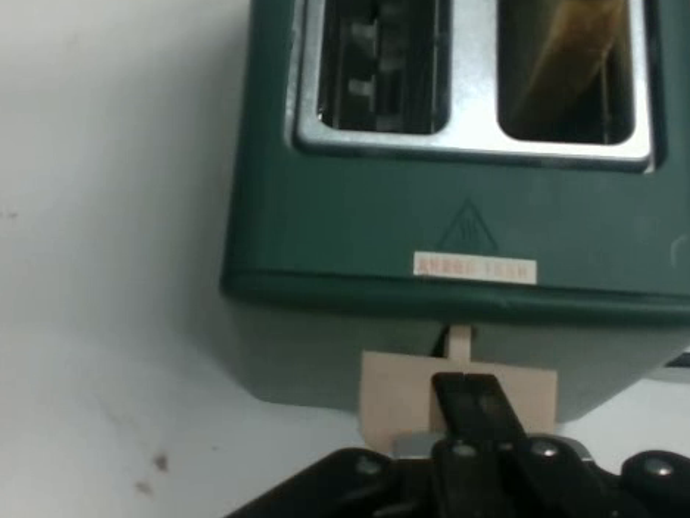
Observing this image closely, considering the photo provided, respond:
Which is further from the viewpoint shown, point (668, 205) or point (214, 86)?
point (214, 86)

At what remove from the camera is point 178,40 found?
1.427 ft

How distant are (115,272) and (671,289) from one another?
252 mm

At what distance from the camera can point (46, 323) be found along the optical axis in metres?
0.39

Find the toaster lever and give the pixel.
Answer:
(458, 393)

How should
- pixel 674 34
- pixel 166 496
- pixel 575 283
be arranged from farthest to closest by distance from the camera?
pixel 166 496 > pixel 674 34 > pixel 575 283

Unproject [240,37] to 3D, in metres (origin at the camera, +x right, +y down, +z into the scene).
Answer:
(-0.051, -0.109, 0.436)

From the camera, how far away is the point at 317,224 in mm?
221

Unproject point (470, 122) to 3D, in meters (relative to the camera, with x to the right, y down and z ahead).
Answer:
(0.032, -0.035, 0.229)

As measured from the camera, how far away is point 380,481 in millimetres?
132

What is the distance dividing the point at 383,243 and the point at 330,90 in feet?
0.15

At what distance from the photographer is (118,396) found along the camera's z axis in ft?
1.23

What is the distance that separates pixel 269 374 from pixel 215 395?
0.07 meters

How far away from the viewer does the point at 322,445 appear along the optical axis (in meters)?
0.37

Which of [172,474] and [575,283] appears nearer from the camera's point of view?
[575,283]

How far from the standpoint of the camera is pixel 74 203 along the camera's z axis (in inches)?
15.94

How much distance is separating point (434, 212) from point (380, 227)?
0.046 ft

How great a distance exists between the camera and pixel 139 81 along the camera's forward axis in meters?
0.43
